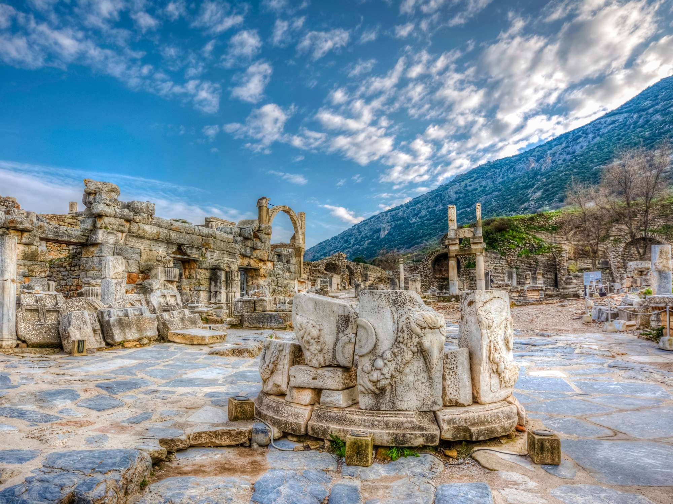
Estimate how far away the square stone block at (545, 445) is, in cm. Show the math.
Endpoints: (543, 429), (543, 464)
Actual span ~ 21.6 cm
Span in the image = 464 - 429 = 35 px
Focal length ~ 380 px
Depth = focal length * actual span / span in the image = 380 * 21.6 / 35 = 234.5 cm
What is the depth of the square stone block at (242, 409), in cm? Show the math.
Endpoints: (227, 408), (254, 408)
Actual span ~ 20.9 cm
Span in the image = 254 - 227 = 27 px
Depth = focal length * actual span / span in the image = 380 * 20.9 / 27 = 294.1 cm
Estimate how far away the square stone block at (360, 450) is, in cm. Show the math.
Endpoints: (358, 430), (358, 465)
Actual span ~ 22.0 cm
Span in the image = 465 - 430 = 35 px
Depth = focal length * actual span / span in the image = 380 * 22.0 / 35 = 238.9 cm
